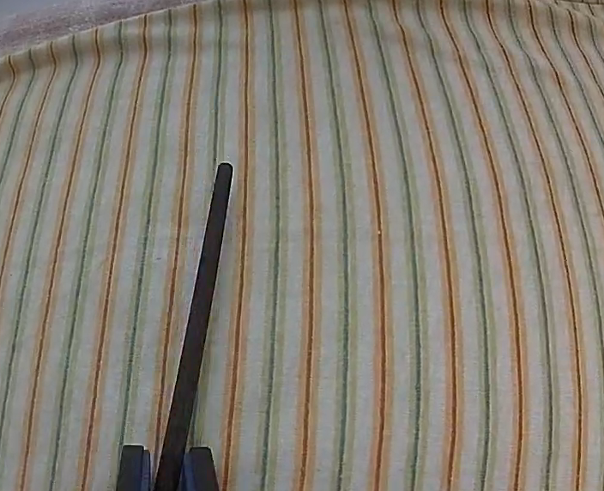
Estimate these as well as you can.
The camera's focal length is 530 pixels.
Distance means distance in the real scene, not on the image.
Euclidean distance pixel (102, 285) to pixel (239, 166) - 54 millimeters.
distant one of pixel (451, 176), pixel (201, 417) - Pixel (451, 176).
farther one between pixel (239, 166) and pixel (336, 316) - Pixel (239, 166).
